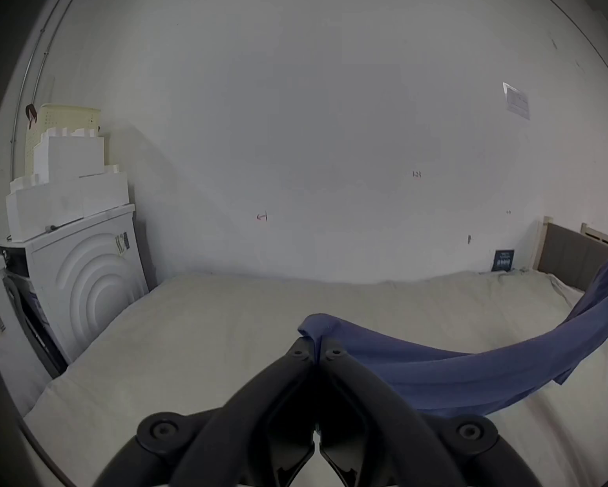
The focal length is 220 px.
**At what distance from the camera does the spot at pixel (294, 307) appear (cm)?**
about 72.4 centimeters

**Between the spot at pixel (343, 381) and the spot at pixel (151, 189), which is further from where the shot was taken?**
the spot at pixel (151, 189)

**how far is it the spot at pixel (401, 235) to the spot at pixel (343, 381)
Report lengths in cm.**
about 92.4 centimeters

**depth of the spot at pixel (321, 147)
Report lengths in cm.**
about 80.7 centimeters

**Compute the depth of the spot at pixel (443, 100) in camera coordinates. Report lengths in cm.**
about 70.7 centimeters

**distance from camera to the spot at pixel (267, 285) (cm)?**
about 86.6 centimeters

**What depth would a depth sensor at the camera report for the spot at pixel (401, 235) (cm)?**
about 89.7 centimeters

